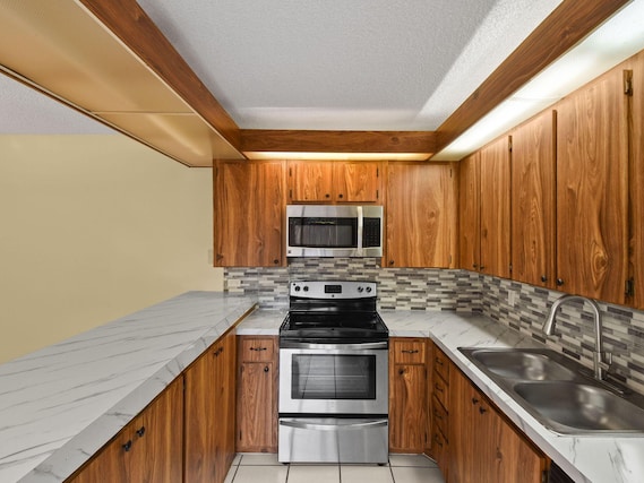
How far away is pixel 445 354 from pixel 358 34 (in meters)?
1.76

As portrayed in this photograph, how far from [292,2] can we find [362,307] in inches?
86.3

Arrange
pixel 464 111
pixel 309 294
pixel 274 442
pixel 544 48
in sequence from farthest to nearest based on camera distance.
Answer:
1. pixel 309 294
2. pixel 274 442
3. pixel 464 111
4. pixel 544 48

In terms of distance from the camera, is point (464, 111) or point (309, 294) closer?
point (464, 111)

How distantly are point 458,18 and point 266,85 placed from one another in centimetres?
100

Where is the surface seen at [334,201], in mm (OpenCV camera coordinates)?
(98, -310, 2726)

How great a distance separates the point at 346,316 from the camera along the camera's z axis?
2.80 m

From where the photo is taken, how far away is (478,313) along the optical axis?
9.49 ft

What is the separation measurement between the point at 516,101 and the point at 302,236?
1.62 m

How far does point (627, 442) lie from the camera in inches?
40.1

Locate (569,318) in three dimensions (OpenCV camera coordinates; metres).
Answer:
(1.28, 0.40, 1.79)

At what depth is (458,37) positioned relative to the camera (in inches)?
57.9

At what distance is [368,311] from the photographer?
285cm

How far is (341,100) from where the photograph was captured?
2.09 m

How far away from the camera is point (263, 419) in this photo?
2386 mm

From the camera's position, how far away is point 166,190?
3.11 meters

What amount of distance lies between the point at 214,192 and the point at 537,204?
2.16 m

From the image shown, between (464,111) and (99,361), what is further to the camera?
(464,111)

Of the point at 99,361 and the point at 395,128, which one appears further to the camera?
the point at 395,128

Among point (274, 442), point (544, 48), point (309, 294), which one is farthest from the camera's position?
point (309, 294)

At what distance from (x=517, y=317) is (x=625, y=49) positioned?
5.51 ft

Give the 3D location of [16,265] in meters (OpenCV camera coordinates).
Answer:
(-2.65, 0.21, 3.04)

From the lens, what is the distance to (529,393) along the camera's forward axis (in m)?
1.54
